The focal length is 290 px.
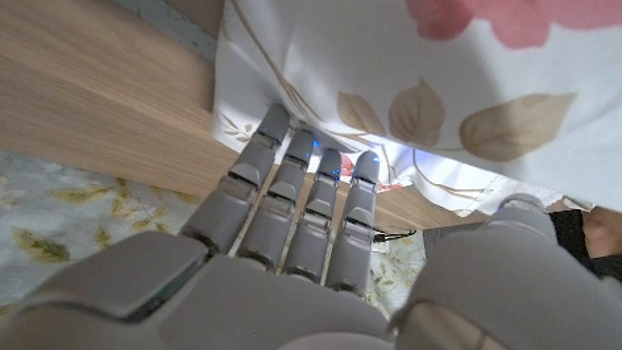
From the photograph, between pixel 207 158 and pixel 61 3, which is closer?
pixel 61 3

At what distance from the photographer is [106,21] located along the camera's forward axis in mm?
166

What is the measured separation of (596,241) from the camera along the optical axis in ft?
3.322

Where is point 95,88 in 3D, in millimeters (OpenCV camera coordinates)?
(-147, -53, 215)

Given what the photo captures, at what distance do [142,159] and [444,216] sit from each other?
542 mm

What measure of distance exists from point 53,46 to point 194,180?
21.5cm

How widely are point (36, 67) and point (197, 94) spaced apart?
0.302 feet

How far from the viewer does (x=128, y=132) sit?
0.890 ft

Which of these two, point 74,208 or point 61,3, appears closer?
point 61,3

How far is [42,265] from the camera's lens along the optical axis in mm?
292

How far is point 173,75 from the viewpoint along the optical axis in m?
0.204

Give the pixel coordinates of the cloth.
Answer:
[492, 79]

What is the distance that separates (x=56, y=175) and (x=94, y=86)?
0.178 m

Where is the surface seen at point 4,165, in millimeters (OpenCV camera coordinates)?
(-295, -7, 301)

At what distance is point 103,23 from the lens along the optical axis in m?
0.166

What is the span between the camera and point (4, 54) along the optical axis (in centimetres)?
18.8

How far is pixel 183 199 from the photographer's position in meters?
0.417

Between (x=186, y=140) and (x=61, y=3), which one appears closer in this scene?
(x=61, y=3)
